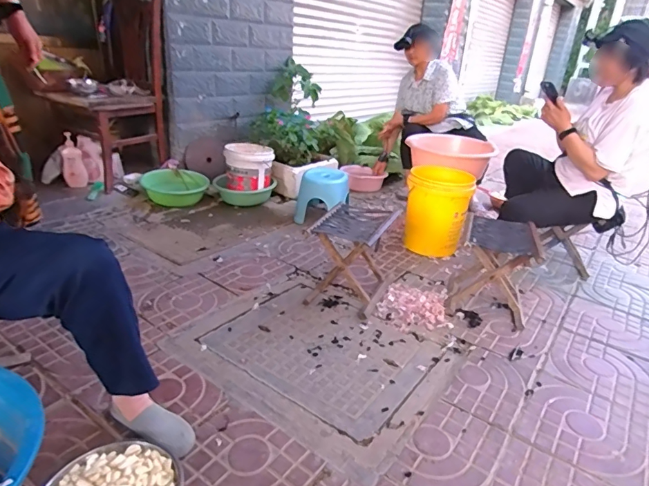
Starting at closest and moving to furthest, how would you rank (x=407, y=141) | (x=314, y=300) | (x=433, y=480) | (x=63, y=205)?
(x=433, y=480), (x=314, y=300), (x=63, y=205), (x=407, y=141)

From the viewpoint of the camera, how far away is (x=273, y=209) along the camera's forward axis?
234.4 centimetres

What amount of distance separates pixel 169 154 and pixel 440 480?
2280 millimetres

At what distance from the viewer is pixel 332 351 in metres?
1.358

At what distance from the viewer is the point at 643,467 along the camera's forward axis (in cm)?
100.6

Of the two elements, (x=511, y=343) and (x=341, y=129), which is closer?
(x=511, y=343)

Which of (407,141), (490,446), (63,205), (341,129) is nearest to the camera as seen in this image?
(490,446)

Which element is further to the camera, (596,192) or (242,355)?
(596,192)

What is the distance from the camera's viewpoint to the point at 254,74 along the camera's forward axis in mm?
2755

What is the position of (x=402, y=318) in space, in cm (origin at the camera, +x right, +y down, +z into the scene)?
(28.0, 27.1, 152.8)

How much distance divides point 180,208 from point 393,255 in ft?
3.669

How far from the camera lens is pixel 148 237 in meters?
1.962

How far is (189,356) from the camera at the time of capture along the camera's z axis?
1.280 metres

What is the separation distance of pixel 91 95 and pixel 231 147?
25.82 inches

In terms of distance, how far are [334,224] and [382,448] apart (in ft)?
2.533

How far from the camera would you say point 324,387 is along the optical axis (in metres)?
1.215

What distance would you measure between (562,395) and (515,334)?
29.0 centimetres

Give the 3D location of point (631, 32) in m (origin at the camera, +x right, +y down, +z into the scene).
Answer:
(1.130, -0.775, 1.561)

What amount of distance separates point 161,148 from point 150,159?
4.14 inches

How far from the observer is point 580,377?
129.3 cm

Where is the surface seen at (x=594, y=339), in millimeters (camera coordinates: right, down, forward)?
(969, 345, 1489)

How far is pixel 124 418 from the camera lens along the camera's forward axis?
3.237ft

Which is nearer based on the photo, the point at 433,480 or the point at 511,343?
the point at 433,480
